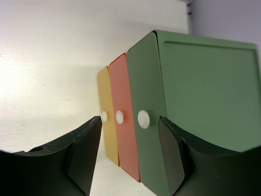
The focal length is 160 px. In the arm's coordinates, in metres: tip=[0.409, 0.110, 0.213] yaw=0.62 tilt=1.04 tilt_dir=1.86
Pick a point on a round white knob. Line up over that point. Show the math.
Round white knob: pixel (143, 119)
Spot straight below the gripper: (81, 116)
Error right in the picture ≈ 0.032 m
Error up in the picture ≈ -0.001 m
Picture right, in the arm's axes = (cos(yaw), sin(yaw)) = (cos(0.62), sin(0.62)) = (0.814, 0.581)
Picture up, in the arm's axes = (-sin(yaw), cos(yaw)) = (-0.581, 0.814)
Move = error right · picture right + error up · picture up = 0.032 · (0.814, 0.581) + (-0.001) · (-0.581, 0.814) = (0.027, 0.018) m
Goal = tip + move = (0.409, 0.110) + (0.027, 0.018) = (0.436, 0.128) m
Length of the move = √(0.027² + 0.018²) = 0.032 m
Lined up before the move (within 0.02 m)? 0.032 ≥ 0.02, so no
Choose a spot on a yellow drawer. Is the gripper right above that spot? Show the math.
Yellow drawer: pixel (107, 135)
Spot straight below the gripper: (81, 116)
Error right in the picture ≈ 0.048 m
Error up in the picture ≈ -0.038 m
Picture right, in the arm's axes = (cos(yaw), sin(yaw)) = (cos(0.62), sin(0.62)) = (0.814, 0.581)
Picture up, in the arm's axes = (-sin(yaw), cos(yaw)) = (-0.581, 0.814)
Move = error right · picture right + error up · picture up = 0.048 · (0.814, 0.581) + (-0.038) · (-0.581, 0.814) = (0.061, -0.003) m
Goal = tip + move = (0.409, 0.110) + (0.061, -0.003) = (0.470, 0.107) m
Length of the move = √(0.061² + (-0.003)²) = 0.061 m
Lined up (within 0.02 m)? 0.061 ≥ 0.02, so no
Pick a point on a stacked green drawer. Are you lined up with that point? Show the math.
Stacked green drawer: pixel (204, 90)
Spot straight below the gripper: (81, 116)
Error right in the picture ≈ 0.100 m
Error up in the picture ≈ 0.033 m
Picture right, in the arm's axes = (cos(yaw), sin(yaw)) = (cos(0.62), sin(0.62)) = (0.814, 0.581)
Picture up, in the arm's axes = (-sin(yaw), cos(yaw)) = (-0.581, 0.814)
Move = error right · picture right + error up · picture up = 0.100 · (0.814, 0.581) + 0.033 · (-0.581, 0.814) = (0.062, 0.085) m
Goal = tip + move = (0.409, 0.110) + (0.062, 0.085) = (0.471, 0.195) m
Length of the move = √(0.062² + 0.085²) = 0.105 m
Lined up (within 0.02 m)? 0.105 ≥ 0.02, so no
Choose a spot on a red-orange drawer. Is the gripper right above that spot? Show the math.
Red-orange drawer: pixel (124, 138)
Spot straight below the gripper: (81, 116)
Error right in the picture ≈ 0.045 m
Error up in the picture ≈ -0.035 m
Picture right, in the arm's axes = (cos(yaw), sin(yaw)) = (cos(0.62), sin(0.62)) = (0.814, 0.581)
Picture up, in the arm's axes = (-sin(yaw), cos(yaw)) = (-0.581, 0.814)
Move = error right · picture right + error up · picture up = 0.045 · (0.814, 0.581) + (-0.035) · (-0.581, 0.814) = (0.057, -0.002) m
Goal = tip + move = (0.409, 0.110) + (0.057, -0.002) = (0.466, 0.108) m
Length of the move = √(0.057² + (-0.002)²) = 0.057 m
Lined up (within 0.02 m)? 0.057 ≥ 0.02, so no
